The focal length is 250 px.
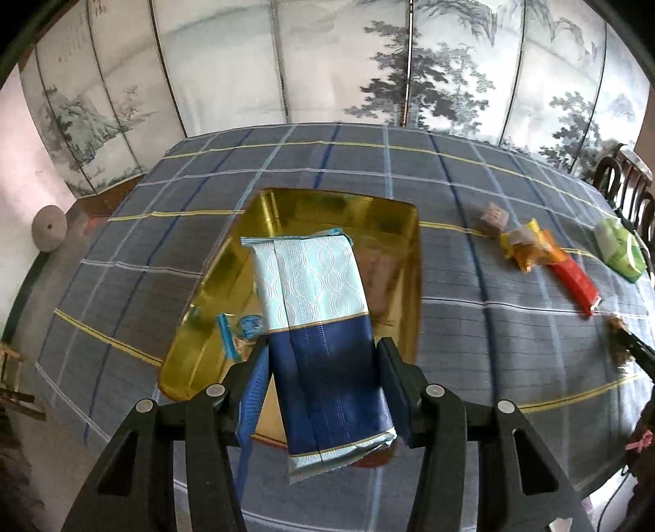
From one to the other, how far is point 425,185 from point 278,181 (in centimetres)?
22.6

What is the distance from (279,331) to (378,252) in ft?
0.54

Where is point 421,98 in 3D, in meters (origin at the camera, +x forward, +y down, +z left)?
(0.747, -0.698, -0.368)

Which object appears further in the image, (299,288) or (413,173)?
(413,173)

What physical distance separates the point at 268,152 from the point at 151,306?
1.127ft

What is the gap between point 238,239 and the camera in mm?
245

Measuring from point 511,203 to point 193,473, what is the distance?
18.59 inches

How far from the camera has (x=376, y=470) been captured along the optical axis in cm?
14.9

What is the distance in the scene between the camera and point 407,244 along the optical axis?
0.27m

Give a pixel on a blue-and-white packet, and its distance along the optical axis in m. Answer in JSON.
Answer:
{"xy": [317, 327], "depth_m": 0.108}

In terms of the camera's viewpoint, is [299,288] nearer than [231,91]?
Yes

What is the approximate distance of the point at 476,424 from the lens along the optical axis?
0.197 feet

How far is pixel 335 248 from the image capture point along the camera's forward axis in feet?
0.41

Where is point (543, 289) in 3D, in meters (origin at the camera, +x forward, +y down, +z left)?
(0.228, 0.015, -0.271)

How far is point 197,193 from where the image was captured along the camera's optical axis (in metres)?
0.37

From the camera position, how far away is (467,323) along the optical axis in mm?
215

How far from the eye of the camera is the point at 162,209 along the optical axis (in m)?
0.35

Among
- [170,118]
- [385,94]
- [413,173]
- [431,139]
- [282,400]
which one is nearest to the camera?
[282,400]

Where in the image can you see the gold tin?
(409, 261)
